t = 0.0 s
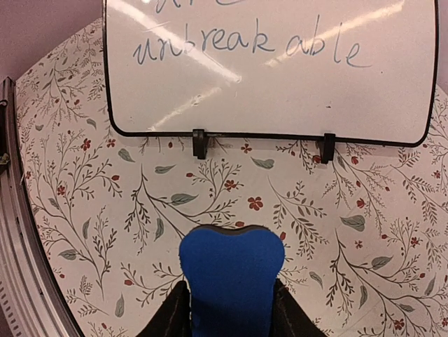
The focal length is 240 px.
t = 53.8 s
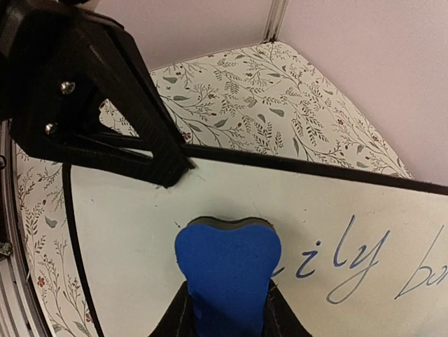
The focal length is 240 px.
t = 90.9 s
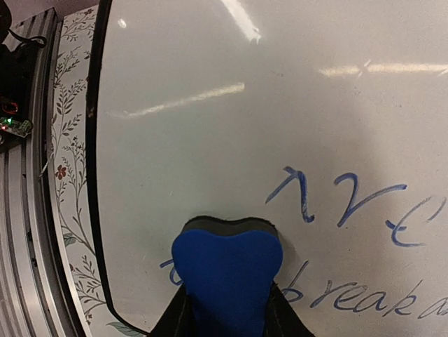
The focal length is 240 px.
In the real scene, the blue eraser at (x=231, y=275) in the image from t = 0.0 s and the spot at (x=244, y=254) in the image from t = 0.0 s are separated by 0.3 inches, point to point.
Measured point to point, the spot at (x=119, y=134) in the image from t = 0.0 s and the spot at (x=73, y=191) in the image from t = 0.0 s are 4.1 inches apart.
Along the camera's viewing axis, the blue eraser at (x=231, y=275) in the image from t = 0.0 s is 3.0 inches out.
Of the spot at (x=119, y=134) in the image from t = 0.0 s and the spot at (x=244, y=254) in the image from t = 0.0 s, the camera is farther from the spot at (x=119, y=134) in the image from t = 0.0 s.
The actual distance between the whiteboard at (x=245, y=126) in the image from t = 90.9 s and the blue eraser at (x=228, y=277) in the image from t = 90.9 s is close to 2.0 inches.
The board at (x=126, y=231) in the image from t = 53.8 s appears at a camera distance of 4.6 inches.
